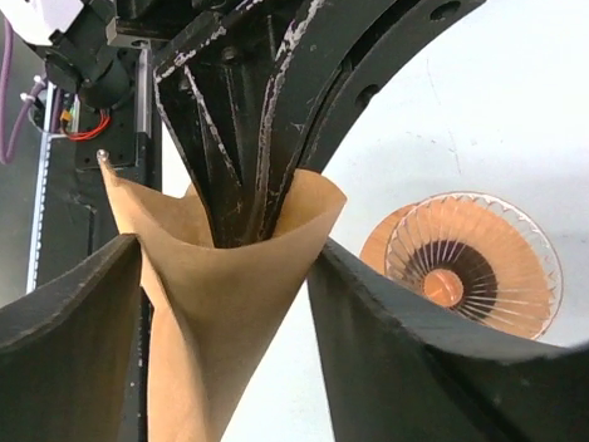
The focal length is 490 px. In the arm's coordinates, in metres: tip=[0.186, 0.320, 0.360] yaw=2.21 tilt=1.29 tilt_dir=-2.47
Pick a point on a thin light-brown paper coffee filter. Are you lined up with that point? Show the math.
Thin light-brown paper coffee filter: pixel (222, 300)
Where the gripper would land if it went straight down: (279, 347)
Error right in the picture ~ 0.004 m
Error up in the picture ~ -0.022 m, after correcting for the viewing angle (in raw pixels, the point is above the landing spot)
Picture right, in the arm's axes = (cos(yaw), sin(yaw)) = (cos(2.21), sin(2.21)) = (-0.597, 0.803)
Picture up, in the arm's axes = (-sin(yaw), cos(yaw)) = (-0.803, -0.597)
Move = error right * picture right + error up * picture up = 0.004 * (-0.597, 0.803) + (-0.022) * (-0.803, -0.597) = (0.015, 0.016) m
Target = tip + move = (0.186, 0.320) + (0.015, 0.016) = (0.201, 0.336) m
Length of the move = sqrt(0.015**2 + 0.016**2) = 0.022 m
Lined up (within 0.02 m)? 0.022 >= 0.02, so no
